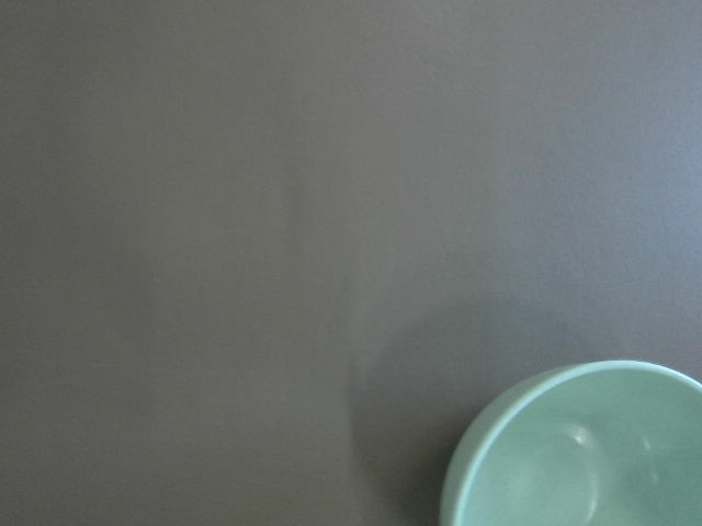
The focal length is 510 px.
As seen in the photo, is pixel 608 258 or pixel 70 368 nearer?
pixel 70 368

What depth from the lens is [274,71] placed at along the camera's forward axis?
259 mm

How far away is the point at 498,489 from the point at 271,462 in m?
0.111

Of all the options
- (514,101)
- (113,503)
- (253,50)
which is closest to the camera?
(113,503)

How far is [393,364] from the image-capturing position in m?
0.256

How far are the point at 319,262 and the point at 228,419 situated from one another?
8.6 centimetres

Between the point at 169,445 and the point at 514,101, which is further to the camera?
the point at 514,101

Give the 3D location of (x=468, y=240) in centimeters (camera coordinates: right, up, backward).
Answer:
(6.2, 1.3, -26.8)

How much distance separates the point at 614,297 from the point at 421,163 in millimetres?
128

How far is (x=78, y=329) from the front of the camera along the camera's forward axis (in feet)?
0.765

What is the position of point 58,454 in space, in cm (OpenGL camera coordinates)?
(-13.1, -8.5, -22.8)

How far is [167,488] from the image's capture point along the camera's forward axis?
0.768ft

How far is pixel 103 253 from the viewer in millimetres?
237

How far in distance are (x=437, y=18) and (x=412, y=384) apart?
19.5cm

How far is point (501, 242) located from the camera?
0.887 ft

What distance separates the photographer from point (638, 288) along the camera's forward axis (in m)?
0.280

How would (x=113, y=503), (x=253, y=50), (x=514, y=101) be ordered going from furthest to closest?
(x=514, y=101) > (x=253, y=50) > (x=113, y=503)

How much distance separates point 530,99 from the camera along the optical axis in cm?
28.0

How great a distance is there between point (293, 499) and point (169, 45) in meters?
0.228

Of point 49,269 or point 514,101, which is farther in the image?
point 514,101

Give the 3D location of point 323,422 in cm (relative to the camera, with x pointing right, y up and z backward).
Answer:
(-1.4, -7.6, -24.8)

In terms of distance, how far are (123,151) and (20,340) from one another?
98 mm

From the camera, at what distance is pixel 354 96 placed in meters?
0.265
